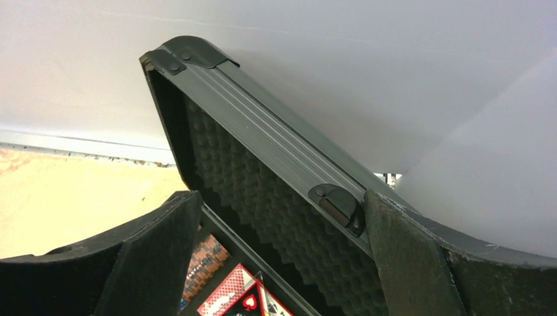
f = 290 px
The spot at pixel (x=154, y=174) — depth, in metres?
0.426 metres

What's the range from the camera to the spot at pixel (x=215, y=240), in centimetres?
32.6 centimetres

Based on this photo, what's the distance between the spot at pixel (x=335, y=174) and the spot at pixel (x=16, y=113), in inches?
19.0 inches

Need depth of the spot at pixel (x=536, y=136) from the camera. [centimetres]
20.7 centimetres

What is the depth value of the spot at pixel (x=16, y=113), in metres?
0.401 metres

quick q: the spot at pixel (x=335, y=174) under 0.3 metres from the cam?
yes

